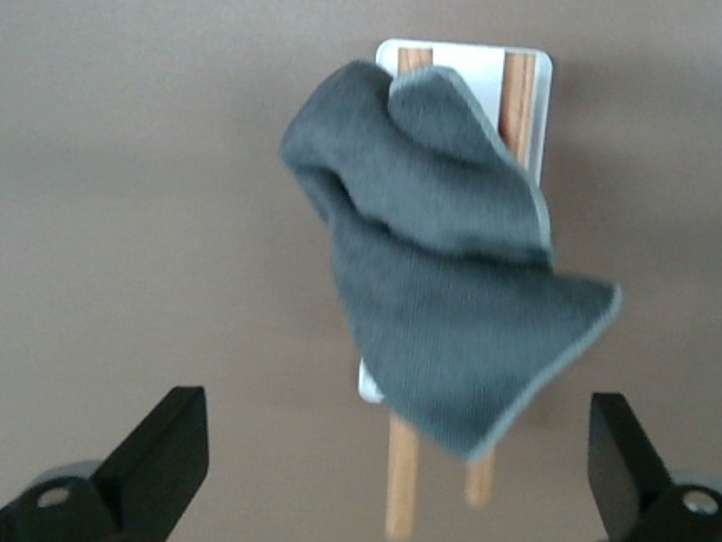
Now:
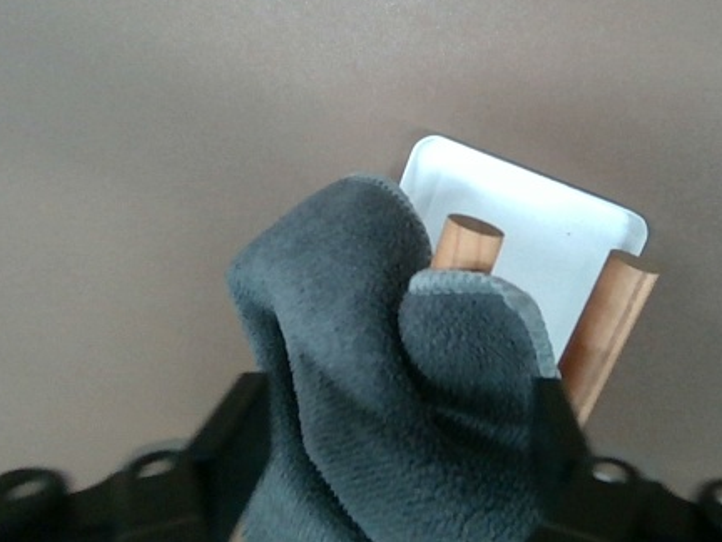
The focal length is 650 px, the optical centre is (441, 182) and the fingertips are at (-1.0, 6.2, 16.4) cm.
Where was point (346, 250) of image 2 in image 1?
[349, 93]
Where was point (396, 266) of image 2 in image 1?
[380, 90]
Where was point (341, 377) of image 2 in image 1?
[366, 149]
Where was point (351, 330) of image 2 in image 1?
[364, 123]
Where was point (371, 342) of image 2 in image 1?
[376, 124]
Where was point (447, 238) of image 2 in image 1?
[403, 63]
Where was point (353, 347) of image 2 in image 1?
[367, 131]
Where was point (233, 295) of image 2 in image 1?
[285, 163]
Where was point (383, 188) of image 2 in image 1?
[362, 61]
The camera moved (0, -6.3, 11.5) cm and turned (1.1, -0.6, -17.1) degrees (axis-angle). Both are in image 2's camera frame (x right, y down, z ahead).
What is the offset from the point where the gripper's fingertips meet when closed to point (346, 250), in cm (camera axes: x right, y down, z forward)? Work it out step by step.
Match in image 1: (349, 93)
Lens distortion: small
Corrected for the turn = (349, 93) rotated by (-1.1, 0.6, 17.1) degrees = (384, 84)
Disparity in y = 84 - 250 = -166 px
Pixels from centre = 84 - 182 = -98 px
Depth = (focal length * move down - pixels from centre * move ahead) / disparity = (650 * (-6.3) - (-98) * 11.5) / (-166) = (-4095 - (-1127)) / (-166) = -2968 / (-166) = 17.9 cm
Right of the camera = (x - centre x) * depth / focal length = (346 - 441) * 17.9 / 650 = -2.6 cm
Down from the camera = (y - centre y) * depth / focal length = (250 - 182) * 17.9 / 650 = 1.9 cm
From the fingertips = (right, down, depth) - fingertips = (-2.6, 1.9, 17.9) - (-1.0, 6.2, 16.4) = (-1.6, -4.3, 1.5) cm
Between the fingers? no
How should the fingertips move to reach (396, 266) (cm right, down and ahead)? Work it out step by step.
Match in image 1: (380, 90)
Lens distortion: small
Corrected for the turn = (380, 90) rotated by (-1.1, 0.6, 17.1) degrees = (415, 90)
Disparity in y = 90 - 266 = -176 px
Pixels from centre = 90 - 182 = -92 px
Depth = (focal length * move down - pixels from centre * move ahead) / disparity = (650 * (-6.3) - (-92) * 11.5) / (-176) = (-4095 - (-1058)) / (-176) = -3037 / (-176) = 17.3 cm
Right of the camera = (x - centre x) * depth / focal length = (396 - 441) * 17.3 / 650 = -1.2 cm
Down from the camera = (y - centre y) * depth / focal length = (266 - 182) * 17.3 / 650 = 2.2 cm
From the fingertips = (right, down, depth) - fingertips = (-1.2, 2.2, 17.3) - (-1.0, 6.2, 16.4) = (-0.2, -4.0, 0.9) cm
Between the fingers? no
